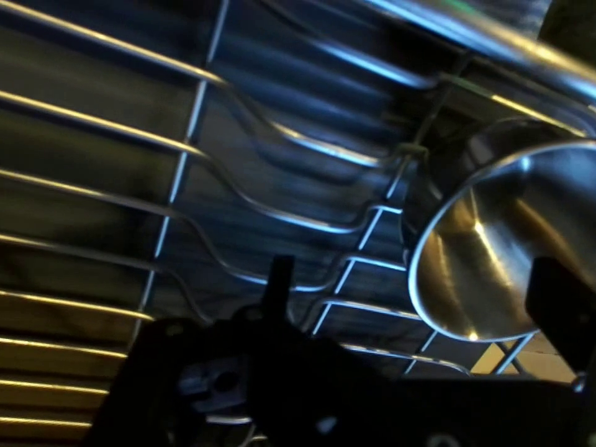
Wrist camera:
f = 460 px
Question: what's the real distance pixel x=361, y=105 to the bowl at x=508, y=230
(Unit: mm)
Answer: 84 mm

Question: what's the real distance pixel x=400, y=201 to pixel x=156, y=298
(Unit: mm)
Answer: 132 mm

Question: what's the real distance pixel x=136, y=298 to pixel x=69, y=26
(Unit: mm)
Answer: 127 mm

